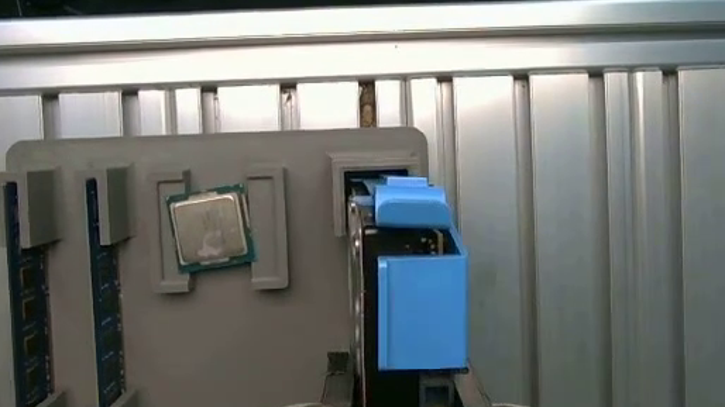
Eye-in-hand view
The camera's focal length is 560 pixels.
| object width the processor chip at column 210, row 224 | 3.5 cm |
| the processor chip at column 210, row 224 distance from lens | 26.3 cm |
